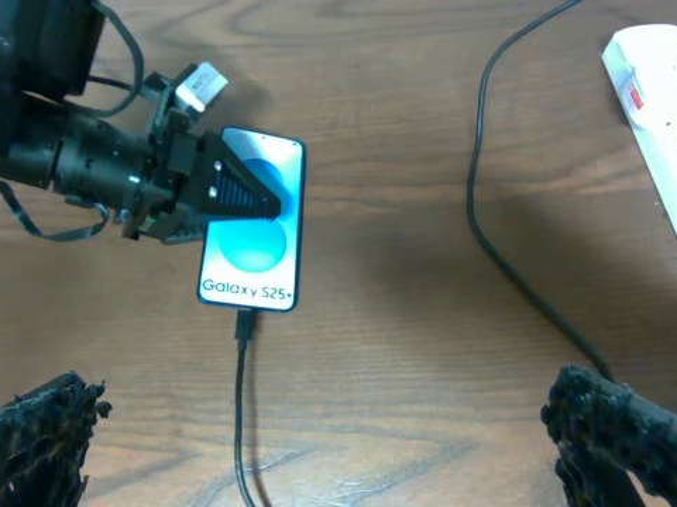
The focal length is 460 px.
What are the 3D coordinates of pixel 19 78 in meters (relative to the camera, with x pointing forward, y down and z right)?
(0.238, -0.096, -0.175)

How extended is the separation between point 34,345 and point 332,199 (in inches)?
10.79

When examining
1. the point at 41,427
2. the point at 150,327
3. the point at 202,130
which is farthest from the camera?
the point at 202,130

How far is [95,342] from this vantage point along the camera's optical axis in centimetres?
35.5

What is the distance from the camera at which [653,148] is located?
1.200 feet

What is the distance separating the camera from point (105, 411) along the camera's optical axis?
0.32 m

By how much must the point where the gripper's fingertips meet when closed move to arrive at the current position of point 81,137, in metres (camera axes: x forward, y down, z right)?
(0.169, -0.104, -0.148)

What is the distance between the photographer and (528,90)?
0.42 metres

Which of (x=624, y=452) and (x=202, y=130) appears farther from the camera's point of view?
(x=202, y=130)

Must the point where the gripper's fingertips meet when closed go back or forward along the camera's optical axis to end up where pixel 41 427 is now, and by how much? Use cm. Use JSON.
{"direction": "back", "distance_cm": 2.1}

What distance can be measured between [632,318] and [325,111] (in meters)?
0.30

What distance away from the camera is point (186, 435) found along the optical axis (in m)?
0.32

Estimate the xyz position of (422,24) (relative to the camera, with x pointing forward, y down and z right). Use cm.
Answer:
(45.8, -22.8, 8.3)

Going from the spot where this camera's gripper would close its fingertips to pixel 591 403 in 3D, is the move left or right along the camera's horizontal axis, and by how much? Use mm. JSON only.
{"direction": "right", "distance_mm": 51}

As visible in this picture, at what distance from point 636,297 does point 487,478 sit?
0.17 m

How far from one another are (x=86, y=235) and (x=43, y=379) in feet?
0.40

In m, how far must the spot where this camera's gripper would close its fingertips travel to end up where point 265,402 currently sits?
0.25

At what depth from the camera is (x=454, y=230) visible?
37.0cm

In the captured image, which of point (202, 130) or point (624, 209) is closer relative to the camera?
point (624, 209)

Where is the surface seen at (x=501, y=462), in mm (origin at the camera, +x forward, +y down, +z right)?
(302, 136, 105)

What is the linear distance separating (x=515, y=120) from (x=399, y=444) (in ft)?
0.94

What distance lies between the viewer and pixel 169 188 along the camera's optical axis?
28.6 cm

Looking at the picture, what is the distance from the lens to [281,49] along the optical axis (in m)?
0.46

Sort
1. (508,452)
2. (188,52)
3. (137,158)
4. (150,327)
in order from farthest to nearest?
1. (188,52)
2. (150,327)
3. (508,452)
4. (137,158)

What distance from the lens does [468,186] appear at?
15.04 inches

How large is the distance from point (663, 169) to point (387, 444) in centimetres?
28.9

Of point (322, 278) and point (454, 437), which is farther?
point (322, 278)
